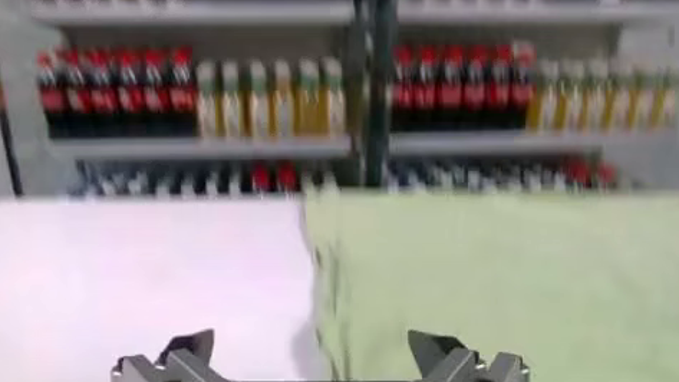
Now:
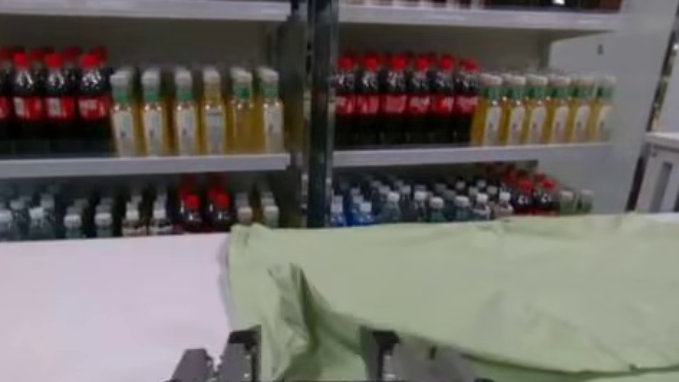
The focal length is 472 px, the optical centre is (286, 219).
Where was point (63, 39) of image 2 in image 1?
[158, 40]
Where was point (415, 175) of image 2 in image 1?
[470, 159]
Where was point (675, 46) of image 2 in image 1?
out of view
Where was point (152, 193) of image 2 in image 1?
[229, 173]
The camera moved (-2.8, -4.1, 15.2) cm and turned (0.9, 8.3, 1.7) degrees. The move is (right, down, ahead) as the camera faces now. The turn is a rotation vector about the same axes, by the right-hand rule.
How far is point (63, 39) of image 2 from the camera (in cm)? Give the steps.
In image 1: (158, 40)
Lens distortion: small
Without the rotation = (158, 40) rotated by (-0.9, -8.3, -1.7) degrees = (77, 44)
Shift in x = 77 - 63 = 14 px
Pixels from centre = 77 - 286 = -209 px
Depth = (focal length × move right - pixels from centre × move ahead) / shift = (472 × (-2.8) - (-209) × 15.2) / 14 = (-1321.6 - (-3176.8)) / 14 = 1855.2 / 14 = 132.5 cm
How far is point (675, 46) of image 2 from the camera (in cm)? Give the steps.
In image 1: out of view, so can't triangulate
Depth by eye ≈ 123.6 cm
